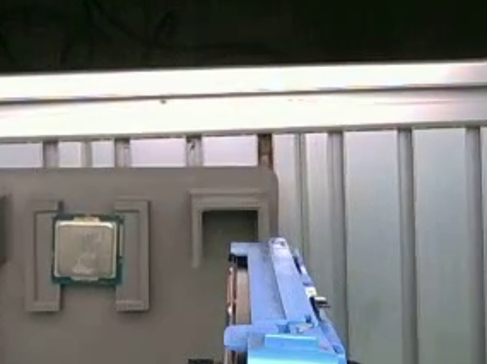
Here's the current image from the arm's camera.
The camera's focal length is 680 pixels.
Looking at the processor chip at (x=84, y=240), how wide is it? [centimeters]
Roughly 3.5 cm.
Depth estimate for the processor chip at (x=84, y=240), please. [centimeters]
Roughly 35.7 cm.
